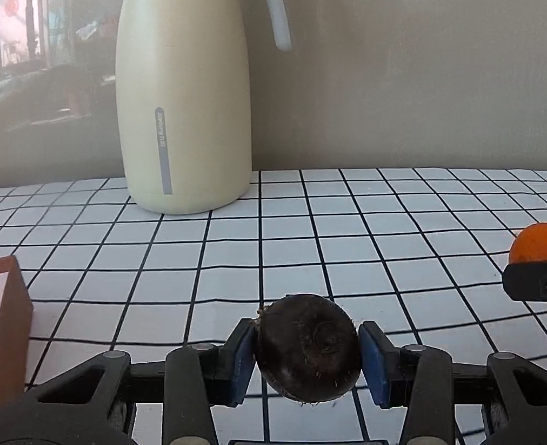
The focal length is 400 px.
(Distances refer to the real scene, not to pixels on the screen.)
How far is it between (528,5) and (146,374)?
57.8 centimetres

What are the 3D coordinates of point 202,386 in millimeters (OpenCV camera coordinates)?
(-16, 35, 82)

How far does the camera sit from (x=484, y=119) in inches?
18.68

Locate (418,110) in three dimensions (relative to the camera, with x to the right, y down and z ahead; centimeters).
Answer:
(17.9, -14.1, 47.2)

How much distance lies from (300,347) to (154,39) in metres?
0.285

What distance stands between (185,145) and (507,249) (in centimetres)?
29.6

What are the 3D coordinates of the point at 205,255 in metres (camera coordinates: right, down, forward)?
(-0.054, 0.026, 0.317)

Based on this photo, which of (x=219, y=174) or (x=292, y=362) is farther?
(x=219, y=174)

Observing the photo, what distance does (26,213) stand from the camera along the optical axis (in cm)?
39.0

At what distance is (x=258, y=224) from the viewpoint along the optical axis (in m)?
0.359

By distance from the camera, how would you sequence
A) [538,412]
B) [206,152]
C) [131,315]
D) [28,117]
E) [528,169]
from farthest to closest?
[528,169], [28,117], [206,152], [131,315], [538,412]

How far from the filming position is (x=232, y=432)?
0.177m

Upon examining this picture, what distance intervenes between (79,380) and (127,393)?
12mm

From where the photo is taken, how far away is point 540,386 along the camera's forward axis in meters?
0.072

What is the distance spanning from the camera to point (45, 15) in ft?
1.320

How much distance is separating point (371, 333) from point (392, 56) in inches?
16.23

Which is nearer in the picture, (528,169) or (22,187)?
(22,187)

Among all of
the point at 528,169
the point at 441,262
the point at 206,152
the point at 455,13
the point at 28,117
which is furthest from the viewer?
the point at 528,169

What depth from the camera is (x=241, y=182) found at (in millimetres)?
398

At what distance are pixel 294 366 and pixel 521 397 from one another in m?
0.076

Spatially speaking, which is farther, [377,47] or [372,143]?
[372,143]

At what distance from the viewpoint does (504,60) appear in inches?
17.21

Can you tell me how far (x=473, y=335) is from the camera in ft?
0.741
